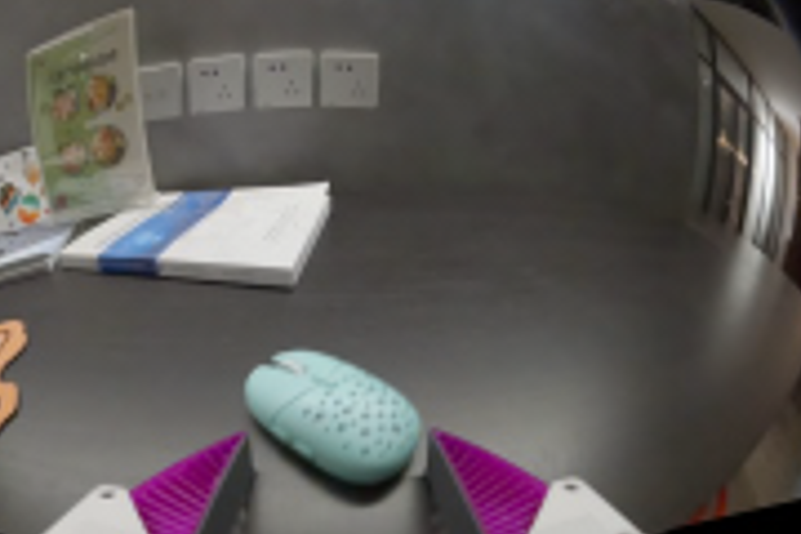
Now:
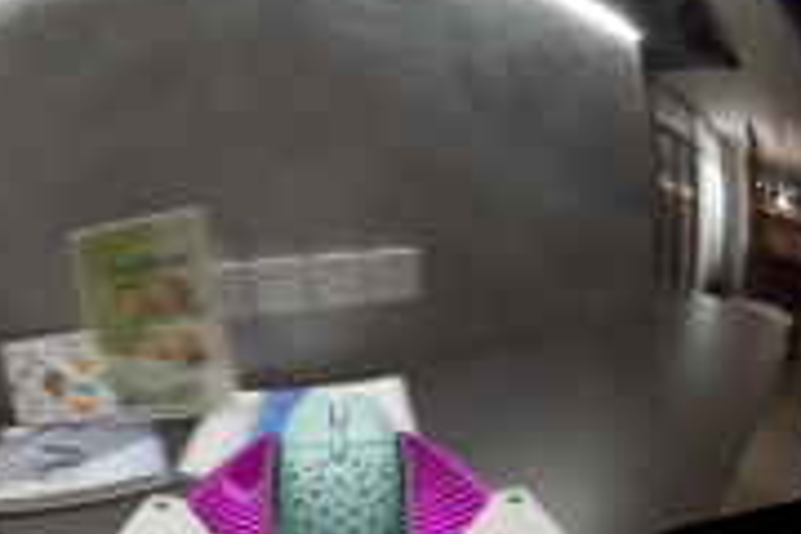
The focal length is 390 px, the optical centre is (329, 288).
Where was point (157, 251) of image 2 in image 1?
[92, 52]
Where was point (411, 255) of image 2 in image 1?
[368, 60]
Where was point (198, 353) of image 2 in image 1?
[118, 147]
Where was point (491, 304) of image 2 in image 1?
[476, 138]
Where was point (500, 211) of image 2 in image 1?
[491, 35]
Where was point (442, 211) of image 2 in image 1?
[414, 21]
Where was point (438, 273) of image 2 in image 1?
[405, 87]
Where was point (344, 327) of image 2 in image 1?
[287, 133]
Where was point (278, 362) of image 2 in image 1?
[212, 168]
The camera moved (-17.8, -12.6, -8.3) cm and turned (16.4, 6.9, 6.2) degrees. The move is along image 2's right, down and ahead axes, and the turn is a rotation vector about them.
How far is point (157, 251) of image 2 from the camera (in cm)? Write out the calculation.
Same point in image 1: (92, 52)
Lens distortion: too large to triangulate
Depth ≈ 51.0 cm
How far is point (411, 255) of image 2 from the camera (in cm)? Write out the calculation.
Same point in image 1: (368, 60)
Lens distortion: too large to triangulate
Depth ≈ 67.9 cm
